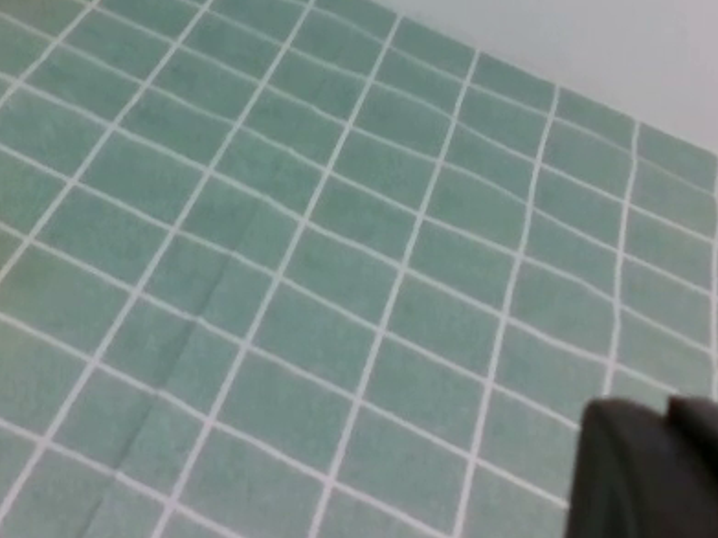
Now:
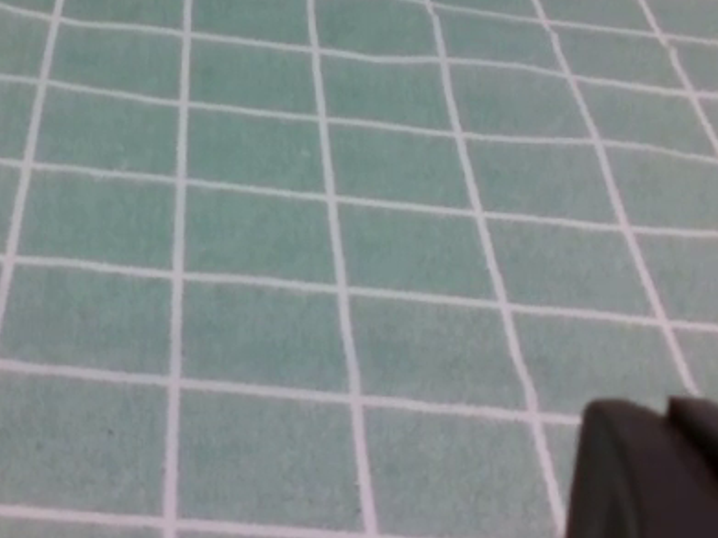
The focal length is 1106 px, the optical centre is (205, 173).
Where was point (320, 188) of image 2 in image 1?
[466, 445]
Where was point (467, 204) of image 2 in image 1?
hidden
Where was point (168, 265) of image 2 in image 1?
[325, 469]
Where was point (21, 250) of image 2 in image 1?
[220, 417]
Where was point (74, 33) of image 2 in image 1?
[314, 239]
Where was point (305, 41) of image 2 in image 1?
[499, 305]
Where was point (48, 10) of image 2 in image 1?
[300, 211]
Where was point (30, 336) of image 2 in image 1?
[207, 492]
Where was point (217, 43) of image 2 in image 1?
[425, 283]
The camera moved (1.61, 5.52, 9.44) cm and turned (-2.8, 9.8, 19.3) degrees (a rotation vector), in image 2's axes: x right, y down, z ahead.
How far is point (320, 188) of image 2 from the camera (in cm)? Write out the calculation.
In image 1: (466, 445)
Lens distortion: small
Without the rotation = (466, 445) rotated by (2.8, -9.8, -19.3) degrees = (337, 315)
Parallax in y = 315 - 188 = 127 px
Pixels from centre = 315 - 173 = 142 px
Depth = (focal length × move down - pixels from centre × move ahead) / parallax = (1106 × 5.52 - 142 × 9.44) / 127 = (6105.12 - 1340.48) / 127 = 4764.64 / 127 = 37.5 cm
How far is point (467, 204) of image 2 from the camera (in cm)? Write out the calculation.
In image 1: hidden, so can't triangulate
Estimated depth ≈ 37.8 cm
